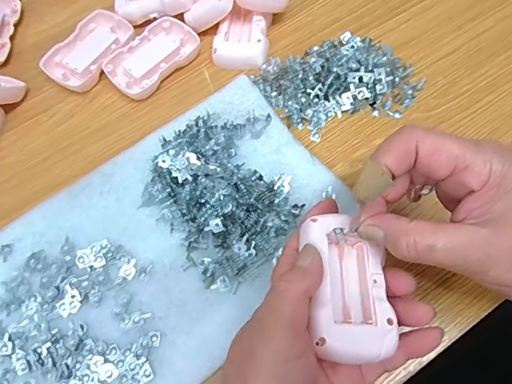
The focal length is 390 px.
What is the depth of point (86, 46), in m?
0.368
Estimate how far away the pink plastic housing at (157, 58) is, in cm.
37.0
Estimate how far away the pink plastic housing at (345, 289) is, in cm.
22.8
